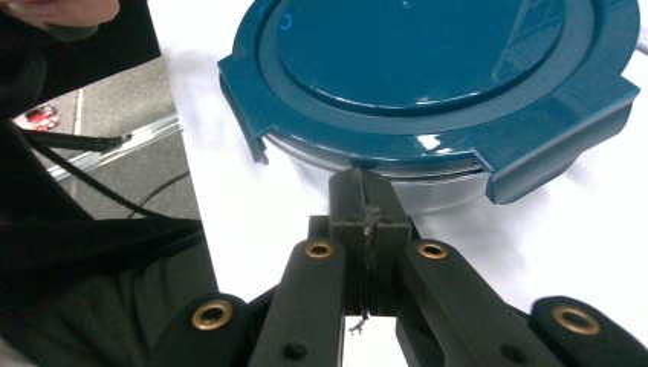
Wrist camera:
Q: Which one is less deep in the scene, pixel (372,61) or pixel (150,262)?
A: pixel (372,61)
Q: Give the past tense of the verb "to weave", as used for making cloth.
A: wove
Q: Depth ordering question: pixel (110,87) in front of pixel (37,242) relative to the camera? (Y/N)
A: N
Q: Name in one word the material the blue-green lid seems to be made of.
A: plastic
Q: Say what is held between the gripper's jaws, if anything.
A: nothing, the jaws look closed
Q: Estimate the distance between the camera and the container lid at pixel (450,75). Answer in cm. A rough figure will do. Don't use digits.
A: nine centimetres
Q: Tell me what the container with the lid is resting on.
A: a white tabletop
